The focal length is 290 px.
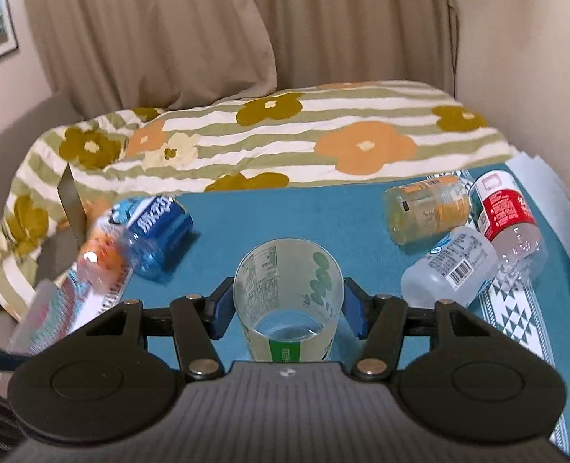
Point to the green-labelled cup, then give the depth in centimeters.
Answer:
(288,287), 16.3 centimeters

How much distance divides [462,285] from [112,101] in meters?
1.71

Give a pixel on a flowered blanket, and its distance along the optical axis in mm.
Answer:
[282, 141], 839 mm

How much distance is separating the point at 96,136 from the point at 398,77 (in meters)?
1.49

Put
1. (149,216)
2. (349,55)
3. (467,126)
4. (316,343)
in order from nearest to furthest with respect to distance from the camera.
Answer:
(316,343)
(149,216)
(467,126)
(349,55)

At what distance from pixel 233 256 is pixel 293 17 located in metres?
1.22

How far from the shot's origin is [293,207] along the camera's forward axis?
35.4 cm

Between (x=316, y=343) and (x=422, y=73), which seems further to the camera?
(x=422, y=73)

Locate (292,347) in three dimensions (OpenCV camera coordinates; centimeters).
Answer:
(0.4, 5.4, 12.5)

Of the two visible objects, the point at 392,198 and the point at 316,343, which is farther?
the point at 392,198

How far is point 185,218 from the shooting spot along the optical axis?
322 millimetres

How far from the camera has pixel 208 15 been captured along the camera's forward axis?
3.140ft

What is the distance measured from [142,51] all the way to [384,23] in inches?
47.02

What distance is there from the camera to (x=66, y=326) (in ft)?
0.89

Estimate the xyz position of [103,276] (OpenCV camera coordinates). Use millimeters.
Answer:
(-212, 55, 283)

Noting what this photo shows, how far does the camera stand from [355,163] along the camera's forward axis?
707 millimetres

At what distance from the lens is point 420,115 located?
32.66 inches

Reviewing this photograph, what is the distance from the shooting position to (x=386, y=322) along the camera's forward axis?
3.05 inches

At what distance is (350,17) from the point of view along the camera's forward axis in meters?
0.99
